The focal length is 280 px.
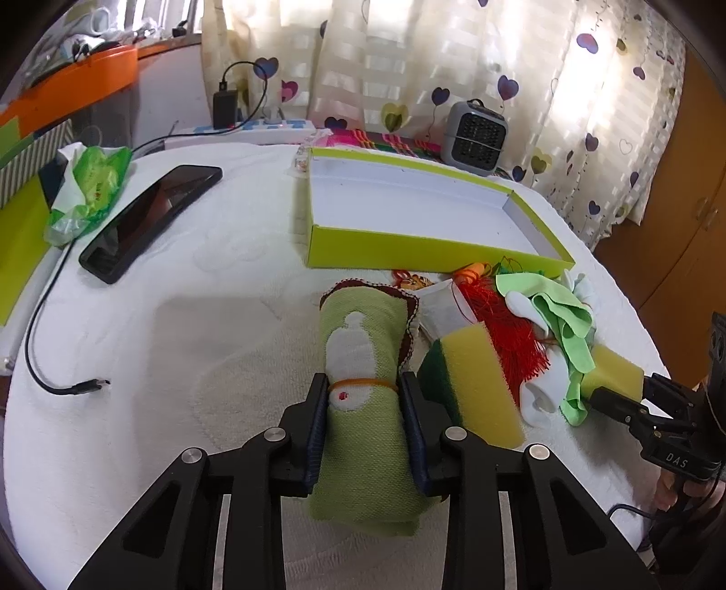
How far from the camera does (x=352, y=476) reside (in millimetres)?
79

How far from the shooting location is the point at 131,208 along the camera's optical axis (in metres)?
0.19

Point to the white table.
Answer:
[182,345]

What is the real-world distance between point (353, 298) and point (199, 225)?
171 mm

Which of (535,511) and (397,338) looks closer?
(535,511)

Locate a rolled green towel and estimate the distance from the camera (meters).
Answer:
(363, 404), 0.093 meters

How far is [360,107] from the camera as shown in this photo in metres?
0.44

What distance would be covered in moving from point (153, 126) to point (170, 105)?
58 mm

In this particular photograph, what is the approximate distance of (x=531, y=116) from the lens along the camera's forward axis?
1.459 feet

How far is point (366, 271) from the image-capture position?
8.04 inches

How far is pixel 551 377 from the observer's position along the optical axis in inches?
5.58

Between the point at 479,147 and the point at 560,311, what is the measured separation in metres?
0.39

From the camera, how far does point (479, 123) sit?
0.38 metres

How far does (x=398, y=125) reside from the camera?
490 mm

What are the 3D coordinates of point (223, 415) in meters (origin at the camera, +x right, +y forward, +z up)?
(-0.070, 0.121, -0.054)

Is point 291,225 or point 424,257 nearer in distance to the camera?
point 424,257

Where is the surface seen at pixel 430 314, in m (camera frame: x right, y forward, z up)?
(0.044, 0.175, -0.004)

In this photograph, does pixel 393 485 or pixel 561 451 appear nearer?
pixel 393 485

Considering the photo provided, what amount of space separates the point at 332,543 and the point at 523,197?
0.55m
